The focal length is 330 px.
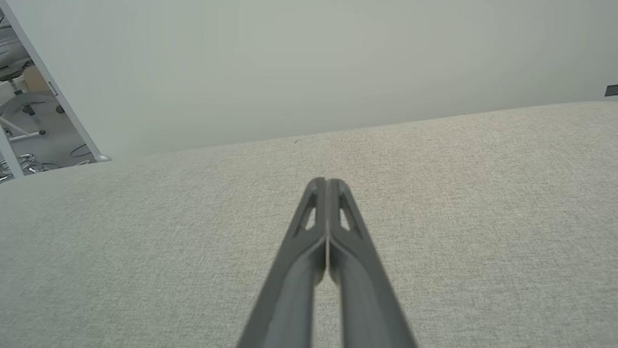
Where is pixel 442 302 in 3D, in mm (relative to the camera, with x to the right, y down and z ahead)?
(85, 82, 208)

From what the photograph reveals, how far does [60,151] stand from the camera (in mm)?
1769

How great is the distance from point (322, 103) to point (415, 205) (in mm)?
407

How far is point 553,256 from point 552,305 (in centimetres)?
3.9

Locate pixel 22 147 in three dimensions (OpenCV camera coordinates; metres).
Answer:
(-1.783, -0.167, 2.009)

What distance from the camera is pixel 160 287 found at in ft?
0.868

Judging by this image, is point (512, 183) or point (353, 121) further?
point (353, 121)

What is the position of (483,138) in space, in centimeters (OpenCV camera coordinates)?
(19.3, -3.9, 35.4)

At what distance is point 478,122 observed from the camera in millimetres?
391

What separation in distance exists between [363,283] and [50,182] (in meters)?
0.605

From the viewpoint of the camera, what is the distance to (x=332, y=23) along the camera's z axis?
1.805ft

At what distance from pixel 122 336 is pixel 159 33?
57.5cm

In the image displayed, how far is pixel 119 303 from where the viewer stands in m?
0.261

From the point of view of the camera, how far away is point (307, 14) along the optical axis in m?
0.551

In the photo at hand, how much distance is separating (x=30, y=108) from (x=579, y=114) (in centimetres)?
312.6

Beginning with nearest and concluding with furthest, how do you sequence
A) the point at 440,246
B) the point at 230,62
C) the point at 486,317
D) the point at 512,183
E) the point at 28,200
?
the point at 486,317
the point at 440,246
the point at 512,183
the point at 28,200
the point at 230,62

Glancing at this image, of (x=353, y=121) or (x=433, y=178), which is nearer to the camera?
(x=433, y=178)

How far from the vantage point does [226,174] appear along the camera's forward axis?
15.61 inches

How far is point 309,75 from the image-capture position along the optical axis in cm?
61.7

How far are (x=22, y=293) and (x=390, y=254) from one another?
331mm

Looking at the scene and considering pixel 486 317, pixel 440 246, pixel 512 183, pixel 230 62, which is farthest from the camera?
pixel 230 62

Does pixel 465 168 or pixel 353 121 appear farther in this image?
pixel 353 121

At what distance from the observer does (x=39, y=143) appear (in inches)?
79.52
